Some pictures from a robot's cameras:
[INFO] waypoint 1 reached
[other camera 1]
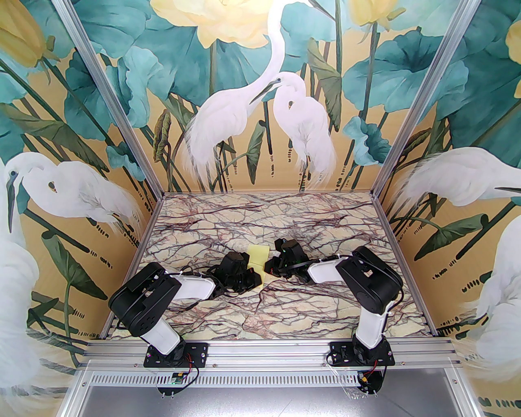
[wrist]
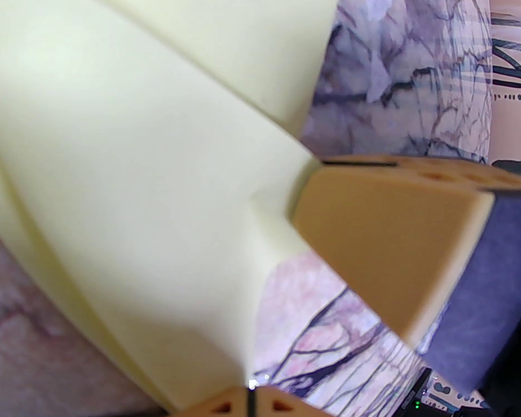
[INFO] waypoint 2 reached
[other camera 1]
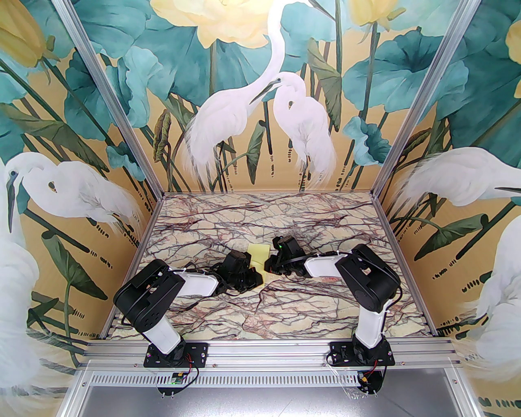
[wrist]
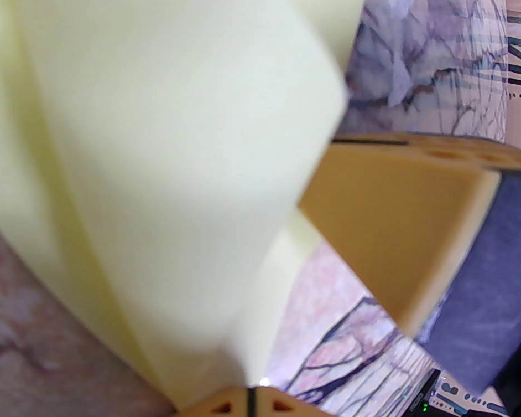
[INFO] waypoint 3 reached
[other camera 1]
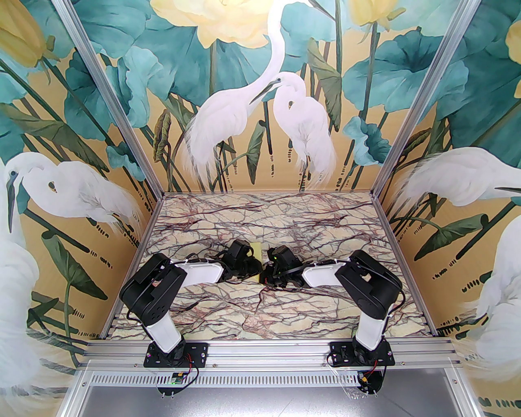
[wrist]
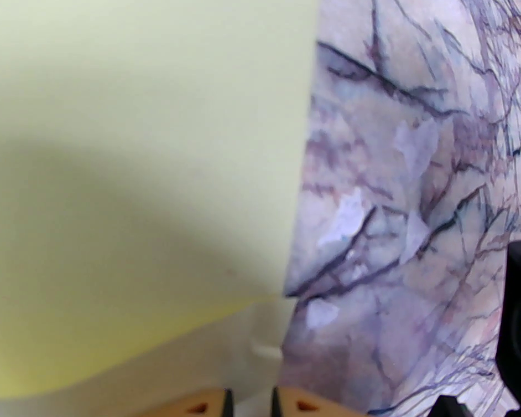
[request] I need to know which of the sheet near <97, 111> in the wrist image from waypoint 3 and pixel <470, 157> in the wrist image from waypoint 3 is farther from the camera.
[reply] Farther: pixel <470, 157> in the wrist image from waypoint 3
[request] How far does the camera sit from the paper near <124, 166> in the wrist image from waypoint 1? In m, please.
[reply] Roughly 0.060 m.
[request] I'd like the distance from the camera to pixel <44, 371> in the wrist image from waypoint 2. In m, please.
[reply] It's 0.049 m away.
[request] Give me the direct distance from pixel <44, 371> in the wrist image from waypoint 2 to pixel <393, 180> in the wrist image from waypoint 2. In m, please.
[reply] roughly 0.070 m
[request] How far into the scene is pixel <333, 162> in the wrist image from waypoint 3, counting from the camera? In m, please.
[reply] Roughly 0.103 m.
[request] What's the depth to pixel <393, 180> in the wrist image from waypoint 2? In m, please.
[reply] The camera is 0.064 m from pixel <393, 180> in the wrist image from waypoint 2.
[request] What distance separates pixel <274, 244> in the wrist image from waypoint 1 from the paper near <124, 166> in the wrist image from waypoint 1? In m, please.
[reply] approx 0.046 m
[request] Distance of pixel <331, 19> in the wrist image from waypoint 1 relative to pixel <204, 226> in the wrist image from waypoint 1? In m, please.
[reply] Roughly 0.074 m in a straight line.
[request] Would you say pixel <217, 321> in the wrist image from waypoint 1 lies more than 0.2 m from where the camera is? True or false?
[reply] false
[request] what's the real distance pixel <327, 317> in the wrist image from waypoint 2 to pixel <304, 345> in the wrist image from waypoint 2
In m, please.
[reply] I get 0.013 m.
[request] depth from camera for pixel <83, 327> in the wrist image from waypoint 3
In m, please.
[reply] About 0.066 m from the camera.
